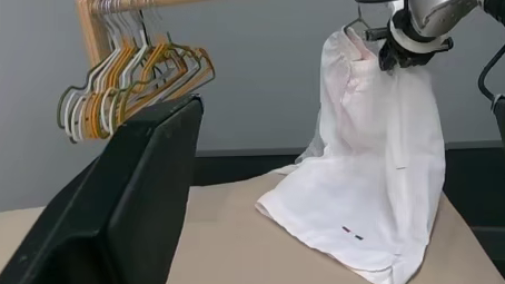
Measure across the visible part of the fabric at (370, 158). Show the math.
Physical size: about 24.7 cm
Edges: (330, 254), (409, 67)
Size in the image = sqrt((409 - 330)^2 + (254 - 67)^2) = 203 px
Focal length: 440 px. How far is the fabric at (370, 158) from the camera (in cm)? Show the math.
Distance from the camera = focal length * physical size / size in the image = 440 * 24.7 / 203 = 53.5 cm
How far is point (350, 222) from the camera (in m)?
0.540
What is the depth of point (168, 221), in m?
0.080
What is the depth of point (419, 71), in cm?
55.7
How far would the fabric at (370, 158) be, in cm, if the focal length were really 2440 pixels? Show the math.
Distance from the camera = focal length * physical size / size in the image = 2440 * 24.7 / 203 = 296.9 cm
